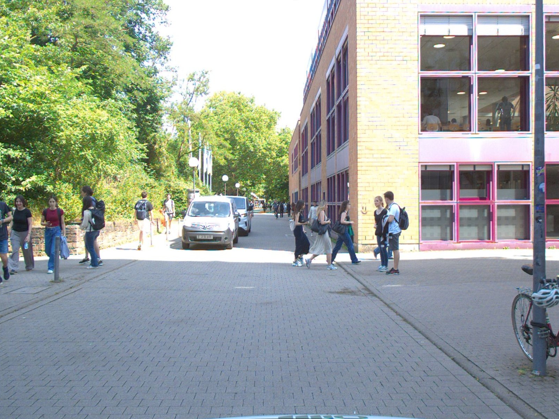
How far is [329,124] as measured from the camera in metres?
28.0

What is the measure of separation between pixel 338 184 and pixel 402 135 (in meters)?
5.96

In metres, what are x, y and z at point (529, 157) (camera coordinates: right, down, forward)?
(8.17, -1.60, 18.21)

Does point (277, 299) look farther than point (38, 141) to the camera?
No

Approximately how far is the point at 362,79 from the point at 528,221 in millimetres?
7068

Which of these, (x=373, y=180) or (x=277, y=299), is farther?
(x=373, y=180)

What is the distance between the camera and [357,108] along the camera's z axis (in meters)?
18.1

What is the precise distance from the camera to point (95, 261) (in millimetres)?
13211

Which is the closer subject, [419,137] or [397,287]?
[397,287]

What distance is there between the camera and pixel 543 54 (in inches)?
194

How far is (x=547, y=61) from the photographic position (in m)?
4.94

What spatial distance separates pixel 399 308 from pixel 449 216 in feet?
35.2

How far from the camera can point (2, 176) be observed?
54.5 feet

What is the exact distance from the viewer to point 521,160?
18230mm

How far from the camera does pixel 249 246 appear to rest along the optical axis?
20990 mm

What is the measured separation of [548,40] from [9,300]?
8066 millimetres

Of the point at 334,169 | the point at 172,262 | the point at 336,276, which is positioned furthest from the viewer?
the point at 334,169

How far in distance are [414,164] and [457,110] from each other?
2115cm

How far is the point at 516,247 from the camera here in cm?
1823

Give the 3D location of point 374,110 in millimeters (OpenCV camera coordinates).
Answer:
(3051, -3047, 18144)

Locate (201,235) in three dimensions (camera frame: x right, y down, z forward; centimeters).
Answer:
(-262, 84, 1895)

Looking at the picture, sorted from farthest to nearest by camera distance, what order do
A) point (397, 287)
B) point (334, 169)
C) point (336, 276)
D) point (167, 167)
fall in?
point (167, 167) → point (334, 169) → point (336, 276) → point (397, 287)

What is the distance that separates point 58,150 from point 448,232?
43.9ft
